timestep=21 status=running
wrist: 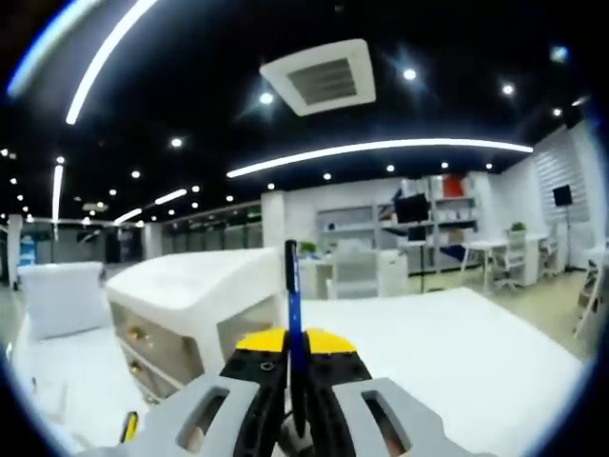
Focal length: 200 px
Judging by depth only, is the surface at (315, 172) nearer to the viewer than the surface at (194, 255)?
no
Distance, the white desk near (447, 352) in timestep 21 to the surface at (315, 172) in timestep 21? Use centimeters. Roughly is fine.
roughly 471 centimeters
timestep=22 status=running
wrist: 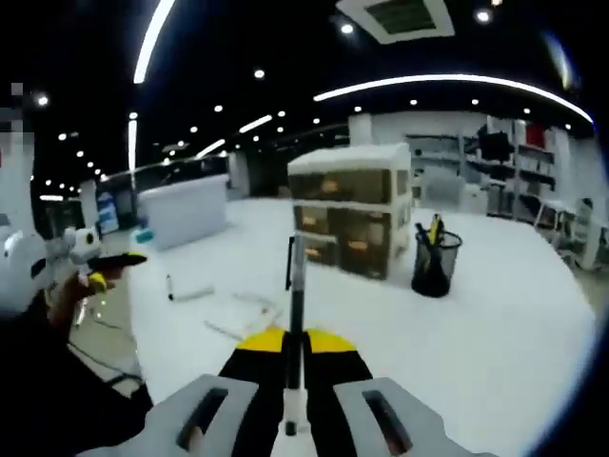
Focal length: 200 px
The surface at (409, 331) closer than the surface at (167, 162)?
yes
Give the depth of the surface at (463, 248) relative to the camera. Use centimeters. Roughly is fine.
roughly 43 centimeters
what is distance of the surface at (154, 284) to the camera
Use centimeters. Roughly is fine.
roughly 42 centimeters
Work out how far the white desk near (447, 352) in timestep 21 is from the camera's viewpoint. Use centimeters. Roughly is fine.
roughly 29 centimeters
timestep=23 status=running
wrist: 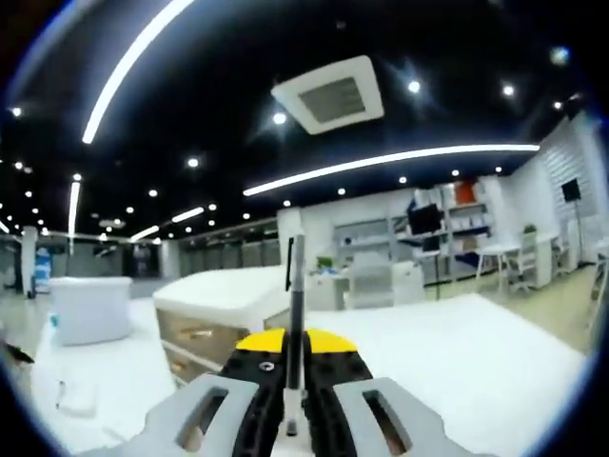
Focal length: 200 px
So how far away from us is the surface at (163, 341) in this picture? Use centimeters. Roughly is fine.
roughly 26 centimeters
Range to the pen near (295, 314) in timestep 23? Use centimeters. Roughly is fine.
roughly 11 centimeters
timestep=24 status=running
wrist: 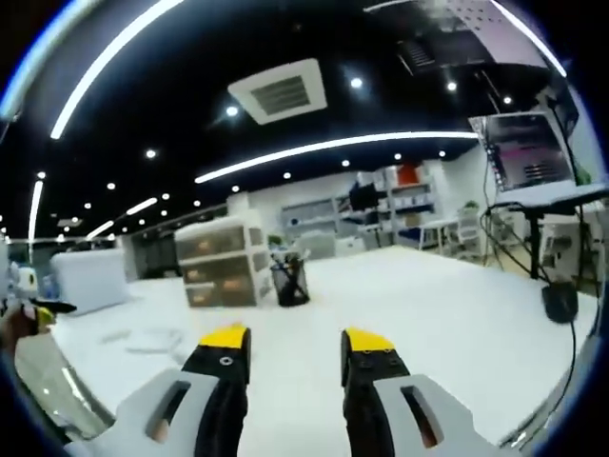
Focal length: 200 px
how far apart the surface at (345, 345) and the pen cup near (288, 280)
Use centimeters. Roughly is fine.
roughly 37 centimeters
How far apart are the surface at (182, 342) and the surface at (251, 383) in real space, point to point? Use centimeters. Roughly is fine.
roughly 20 centimeters
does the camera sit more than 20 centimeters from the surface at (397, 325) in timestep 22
yes
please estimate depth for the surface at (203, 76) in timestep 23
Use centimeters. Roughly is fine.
roughly 133 centimeters
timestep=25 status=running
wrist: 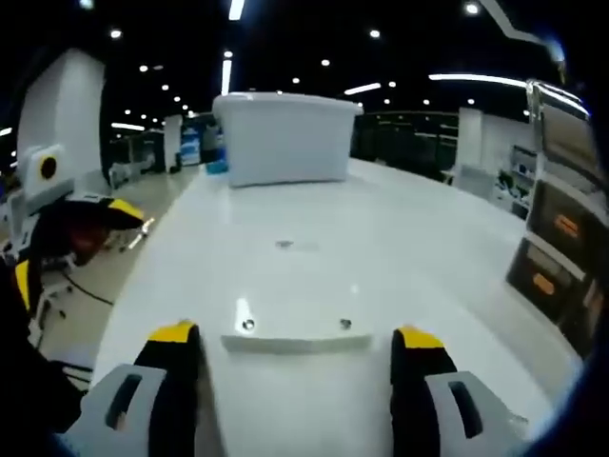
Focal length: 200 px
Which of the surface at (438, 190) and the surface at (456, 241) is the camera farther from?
the surface at (438, 190)
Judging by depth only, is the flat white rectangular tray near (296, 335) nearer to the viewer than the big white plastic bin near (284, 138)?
yes
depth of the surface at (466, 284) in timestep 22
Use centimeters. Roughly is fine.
roughly 29 centimeters
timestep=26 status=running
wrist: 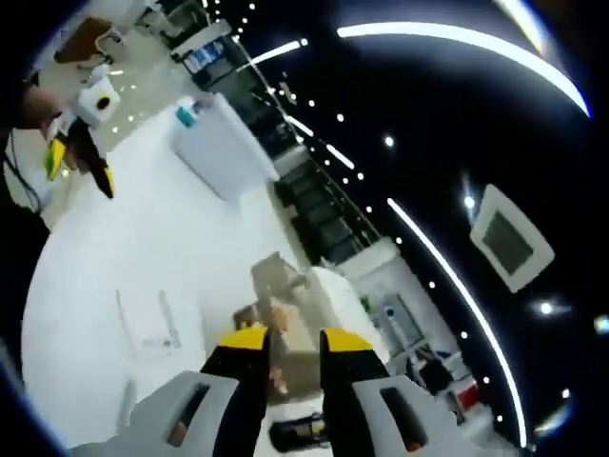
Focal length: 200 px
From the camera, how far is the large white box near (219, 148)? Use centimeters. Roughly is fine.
roughly 62 centimeters
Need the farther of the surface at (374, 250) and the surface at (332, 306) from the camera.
the surface at (374, 250)
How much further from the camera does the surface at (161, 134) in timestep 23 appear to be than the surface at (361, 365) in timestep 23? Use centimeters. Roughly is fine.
roughly 194 centimeters
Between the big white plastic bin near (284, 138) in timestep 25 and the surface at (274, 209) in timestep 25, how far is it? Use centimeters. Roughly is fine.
roughly 23 centimeters
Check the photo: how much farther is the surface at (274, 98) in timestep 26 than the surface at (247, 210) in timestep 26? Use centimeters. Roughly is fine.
roughly 460 centimeters
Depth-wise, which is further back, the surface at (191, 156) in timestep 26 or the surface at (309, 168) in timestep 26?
the surface at (309, 168) in timestep 26
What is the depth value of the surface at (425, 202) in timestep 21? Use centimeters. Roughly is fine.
roughly 218 centimeters
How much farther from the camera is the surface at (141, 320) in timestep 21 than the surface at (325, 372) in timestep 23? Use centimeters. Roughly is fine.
7 centimeters
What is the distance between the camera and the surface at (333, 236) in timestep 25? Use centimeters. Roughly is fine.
roughly 26 centimeters
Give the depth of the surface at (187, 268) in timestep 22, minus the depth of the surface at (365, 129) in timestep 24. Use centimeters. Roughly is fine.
-274 centimeters
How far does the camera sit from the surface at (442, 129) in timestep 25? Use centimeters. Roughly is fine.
roughly 366 centimeters
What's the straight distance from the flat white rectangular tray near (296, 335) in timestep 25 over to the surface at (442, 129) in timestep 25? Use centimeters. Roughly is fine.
roughly 584 centimeters
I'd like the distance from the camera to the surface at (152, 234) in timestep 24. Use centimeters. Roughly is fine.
roughly 501 centimeters
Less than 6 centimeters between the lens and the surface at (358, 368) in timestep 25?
no
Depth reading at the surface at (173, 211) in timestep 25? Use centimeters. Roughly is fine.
roughly 35 centimeters
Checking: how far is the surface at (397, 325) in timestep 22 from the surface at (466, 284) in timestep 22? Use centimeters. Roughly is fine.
roughly 20 centimeters
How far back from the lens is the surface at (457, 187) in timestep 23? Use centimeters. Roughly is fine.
roughly 367 centimeters
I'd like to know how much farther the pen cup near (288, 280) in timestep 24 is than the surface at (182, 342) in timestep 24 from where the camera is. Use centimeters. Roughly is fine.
roughly 16 centimeters
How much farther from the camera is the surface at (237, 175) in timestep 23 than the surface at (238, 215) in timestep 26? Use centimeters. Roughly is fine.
270 centimeters
